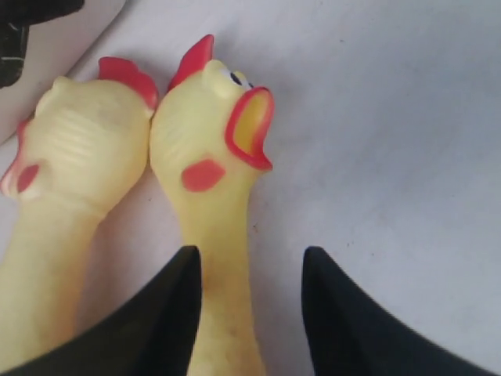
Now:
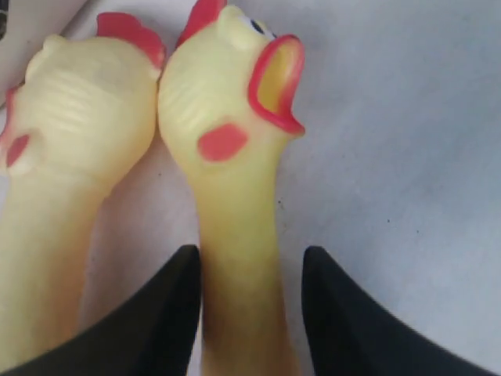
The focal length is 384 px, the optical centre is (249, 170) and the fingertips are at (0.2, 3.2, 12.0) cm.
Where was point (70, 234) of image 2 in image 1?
[72, 252]
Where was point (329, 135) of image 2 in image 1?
[297, 168]
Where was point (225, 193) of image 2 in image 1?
[205, 218]
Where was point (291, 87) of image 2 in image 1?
[263, 130]
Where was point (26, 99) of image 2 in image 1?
[36, 132]
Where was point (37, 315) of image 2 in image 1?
[43, 320]
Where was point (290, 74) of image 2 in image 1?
[262, 119]
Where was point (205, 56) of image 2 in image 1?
[191, 101]
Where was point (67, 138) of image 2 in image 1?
[72, 168]
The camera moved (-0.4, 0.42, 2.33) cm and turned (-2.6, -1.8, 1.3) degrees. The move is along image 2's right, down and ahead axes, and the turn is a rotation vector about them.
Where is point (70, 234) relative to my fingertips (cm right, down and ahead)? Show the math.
In image 1: (72, 252)
Lens distortion: small
With the camera's turn undone = (72, 252) rotated by (2.6, 1.8, -1.3) degrees = (90, 237)
Disparity in x = 90 - 70 = 20 px
Pixels from centre = 90 - 249 = -159 px
Depth = (focal length * move right - pixels from centre * move ahead) / disparity = (384 * (-0.4) - (-159) * 2.33) / 20 = (-153.6 - (-370.47)) / 20 = 216.87 / 20 = 10.8 cm
Right of the camera = (x - centre x) * depth / focal length = (70 - 249) * 10.8 / 384 = -5.0 cm
Down from the camera = (y - centre y) * depth / focal length = (234 - 170) * 10.8 / 384 = 1.8 cm
Offset = (right, down, depth) - fingertips = (-5.0, 1.8, 10.8) - (0.2, 3.2, 12.0) = (-5.2, -1.4, -1.2) cm
Would the fingertips close on that exact spot? no
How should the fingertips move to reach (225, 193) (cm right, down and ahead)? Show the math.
In image 1: (205, 218)
Lens distortion: small
With the camera's turn undone = (205, 218) rotated by (2.6, 1.8, -1.3) degrees = (218, 201)
Disparity in y = 201 - 193 = 8 px, too small to triangulate
Estimated depth: about 11.5 cm
Right of the camera = (x - centre x) * depth / focal length = (225 - 249) * 11.5 / 384 = -0.7 cm
Down from the camera = (y - centre y) * depth / focal length = (193 - 170) * 11.5 / 384 = 0.7 cm
Offset = (right, down, depth) - fingertips = (-0.7, 0.7, 11.5) - (0.2, 3.2, 12.0) = (-0.9, -2.5, -0.5) cm
Would the fingertips close on that exact spot? no
